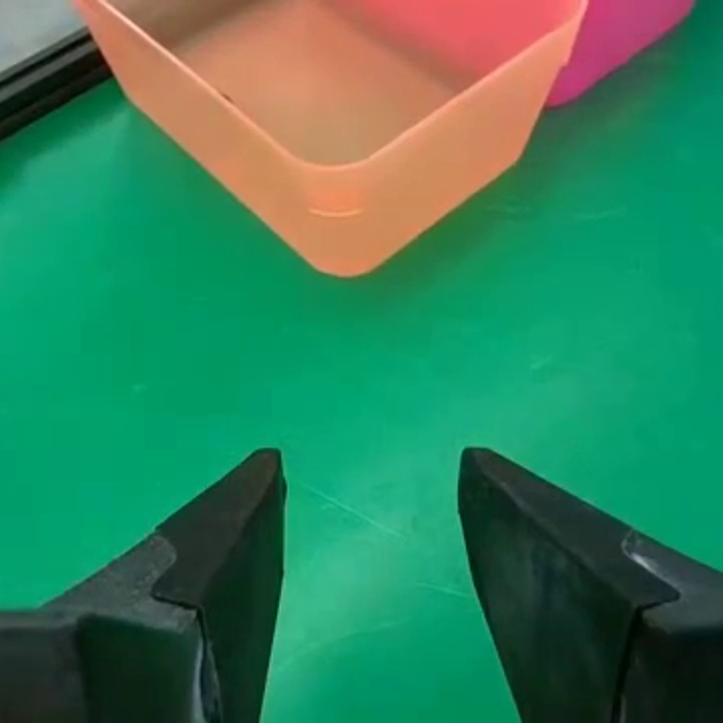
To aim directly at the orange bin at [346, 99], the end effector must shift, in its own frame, up.
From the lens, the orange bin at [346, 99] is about 312 millimeters away.
